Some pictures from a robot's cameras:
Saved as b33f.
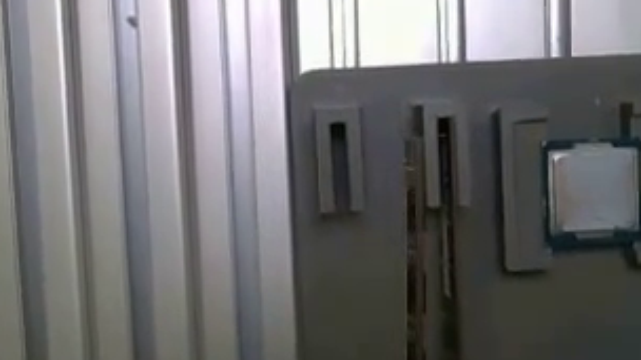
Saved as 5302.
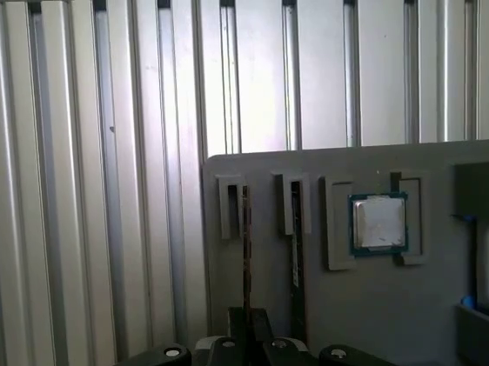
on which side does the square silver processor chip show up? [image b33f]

right

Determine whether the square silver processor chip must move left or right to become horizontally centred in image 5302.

left

